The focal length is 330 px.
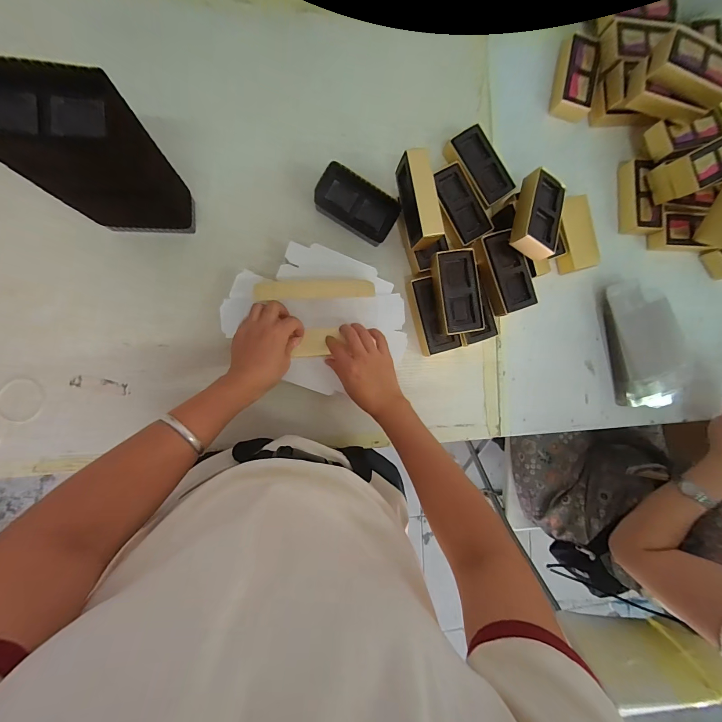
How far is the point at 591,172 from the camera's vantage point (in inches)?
22.50

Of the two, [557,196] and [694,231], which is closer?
[557,196]

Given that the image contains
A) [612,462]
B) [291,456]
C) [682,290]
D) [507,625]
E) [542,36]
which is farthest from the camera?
[612,462]

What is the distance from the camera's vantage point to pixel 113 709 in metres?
0.13

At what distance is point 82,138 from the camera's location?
0.28 meters

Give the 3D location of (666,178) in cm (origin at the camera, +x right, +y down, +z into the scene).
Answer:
(47.6, -28.4, 52.2)

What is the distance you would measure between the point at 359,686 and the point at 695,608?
61.9cm

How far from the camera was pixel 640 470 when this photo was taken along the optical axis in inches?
27.11

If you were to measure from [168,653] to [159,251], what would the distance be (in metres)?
0.47

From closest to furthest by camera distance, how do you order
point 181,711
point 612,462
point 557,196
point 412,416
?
point 181,711
point 412,416
point 557,196
point 612,462

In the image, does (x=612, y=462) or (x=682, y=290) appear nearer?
(x=682, y=290)

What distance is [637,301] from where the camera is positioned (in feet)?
1.74

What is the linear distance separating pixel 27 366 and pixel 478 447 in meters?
1.02

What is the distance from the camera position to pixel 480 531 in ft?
1.03

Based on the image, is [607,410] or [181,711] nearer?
[181,711]

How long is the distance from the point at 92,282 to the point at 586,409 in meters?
0.78

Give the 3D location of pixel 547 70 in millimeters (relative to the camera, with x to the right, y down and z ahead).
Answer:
(311, -483, 557)

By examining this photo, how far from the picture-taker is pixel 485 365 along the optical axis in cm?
54.2

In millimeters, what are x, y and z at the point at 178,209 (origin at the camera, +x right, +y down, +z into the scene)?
(-227, -189, 416)

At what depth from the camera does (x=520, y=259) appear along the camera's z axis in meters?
0.48

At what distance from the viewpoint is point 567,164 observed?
1.868ft

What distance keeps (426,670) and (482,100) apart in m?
0.70
